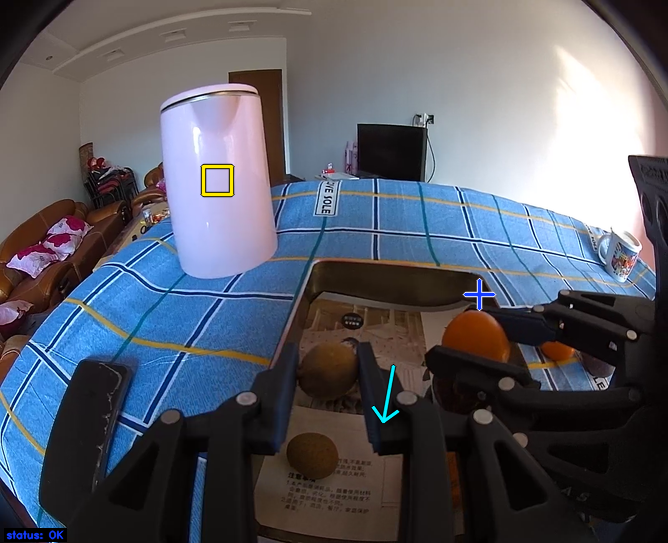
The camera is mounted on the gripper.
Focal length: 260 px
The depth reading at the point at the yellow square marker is 22.9 cm.
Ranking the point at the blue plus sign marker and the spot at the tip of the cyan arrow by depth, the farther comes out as the point at the blue plus sign marker.
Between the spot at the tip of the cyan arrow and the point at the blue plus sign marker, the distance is 16.9 cm.
